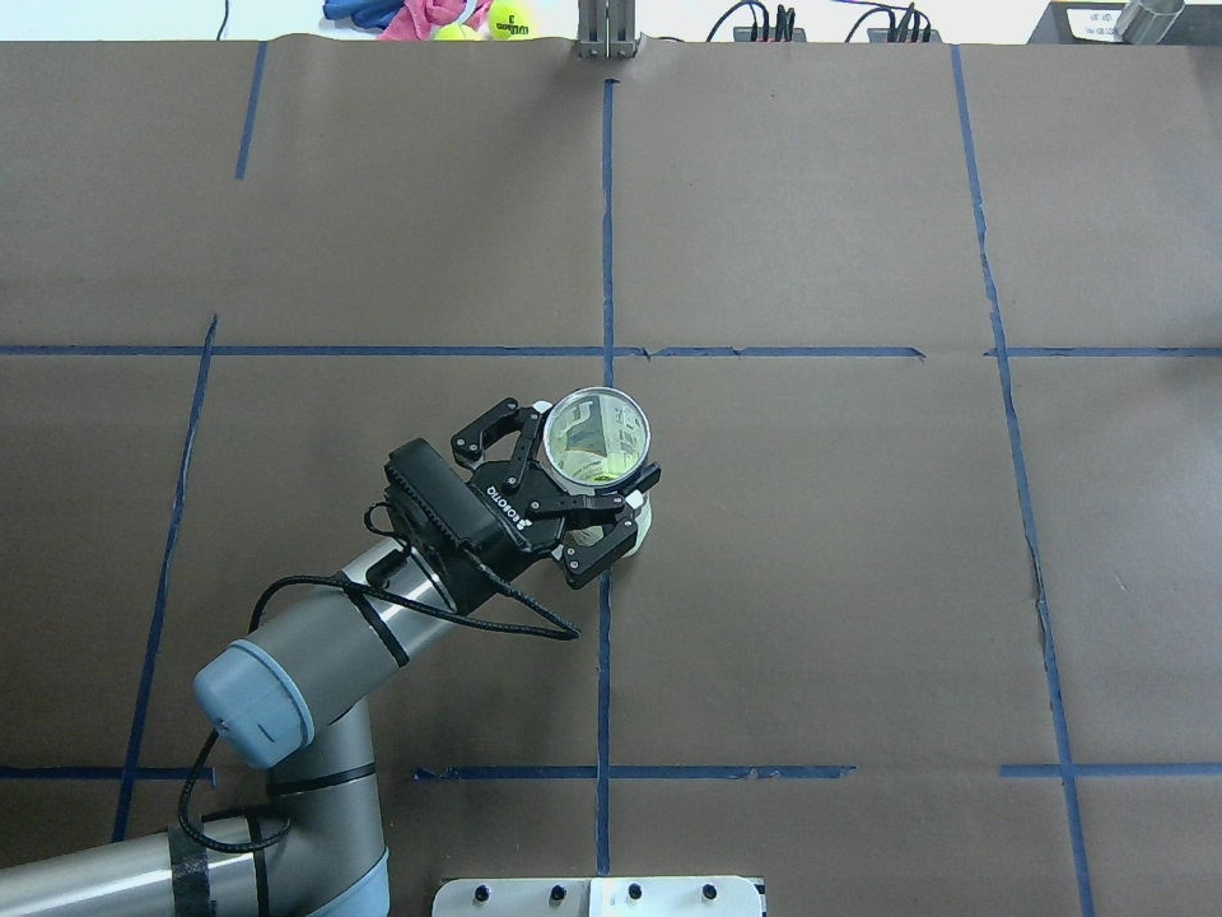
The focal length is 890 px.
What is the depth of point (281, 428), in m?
0.864
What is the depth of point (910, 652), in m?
0.793
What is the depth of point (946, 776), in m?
0.759
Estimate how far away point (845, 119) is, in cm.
100.1
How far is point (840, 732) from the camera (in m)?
0.768
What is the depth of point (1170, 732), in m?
0.773
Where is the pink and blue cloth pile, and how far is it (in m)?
(395, 19), 1.162 m
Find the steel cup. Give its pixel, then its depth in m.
(1141, 22), 1.078 m
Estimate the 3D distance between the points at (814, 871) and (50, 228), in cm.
98.3
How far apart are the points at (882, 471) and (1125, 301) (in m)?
0.335
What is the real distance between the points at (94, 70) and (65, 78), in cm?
3.3
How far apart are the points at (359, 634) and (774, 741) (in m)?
0.389
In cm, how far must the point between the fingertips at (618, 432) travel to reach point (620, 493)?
5.8
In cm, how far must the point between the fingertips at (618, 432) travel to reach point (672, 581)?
20.8
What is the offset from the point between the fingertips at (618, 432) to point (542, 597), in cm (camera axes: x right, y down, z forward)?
-7.0, 14.7, 14.9
